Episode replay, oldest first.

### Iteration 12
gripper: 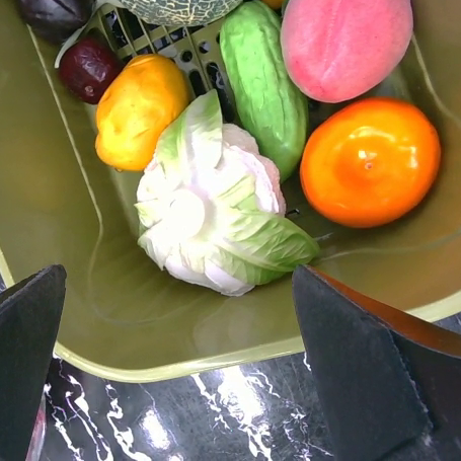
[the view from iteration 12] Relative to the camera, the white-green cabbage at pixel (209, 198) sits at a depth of 25.0 cm.

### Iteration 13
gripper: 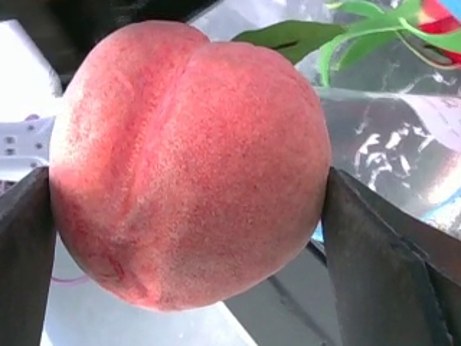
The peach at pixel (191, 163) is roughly 6.5 cm across.
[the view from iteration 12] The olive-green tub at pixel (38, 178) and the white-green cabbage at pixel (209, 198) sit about 12.0 cm from each other.
